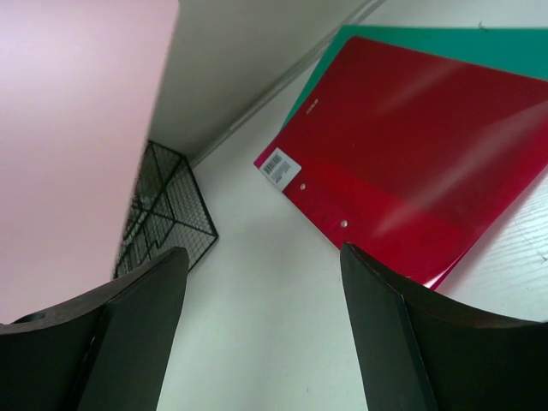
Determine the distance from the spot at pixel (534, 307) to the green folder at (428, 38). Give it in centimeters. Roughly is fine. 31
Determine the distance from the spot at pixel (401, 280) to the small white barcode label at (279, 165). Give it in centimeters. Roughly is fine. 39
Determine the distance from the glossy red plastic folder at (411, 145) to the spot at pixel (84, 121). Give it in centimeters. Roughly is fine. 30
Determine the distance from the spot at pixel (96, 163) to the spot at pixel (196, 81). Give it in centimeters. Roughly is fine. 43
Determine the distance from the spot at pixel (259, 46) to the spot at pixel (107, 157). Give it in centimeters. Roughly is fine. 41
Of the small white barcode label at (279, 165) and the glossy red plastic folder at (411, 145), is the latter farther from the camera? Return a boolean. False
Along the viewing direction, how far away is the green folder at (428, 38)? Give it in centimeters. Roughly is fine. 39
